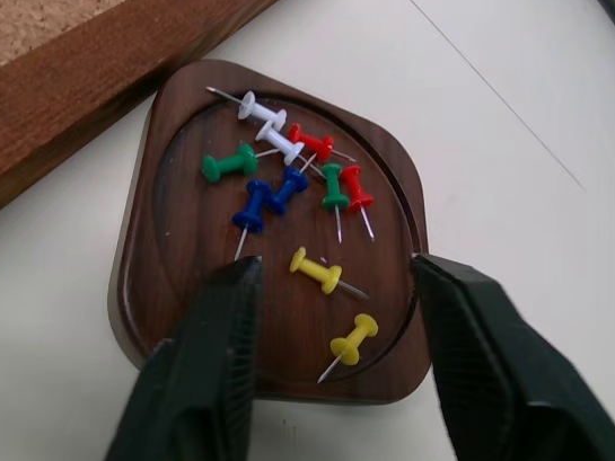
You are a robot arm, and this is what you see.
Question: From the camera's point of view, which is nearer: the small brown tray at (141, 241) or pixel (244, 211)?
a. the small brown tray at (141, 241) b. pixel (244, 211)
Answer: a

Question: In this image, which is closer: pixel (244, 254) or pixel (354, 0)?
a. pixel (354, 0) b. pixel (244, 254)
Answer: b

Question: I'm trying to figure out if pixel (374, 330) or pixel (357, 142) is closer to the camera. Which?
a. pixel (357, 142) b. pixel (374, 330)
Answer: b

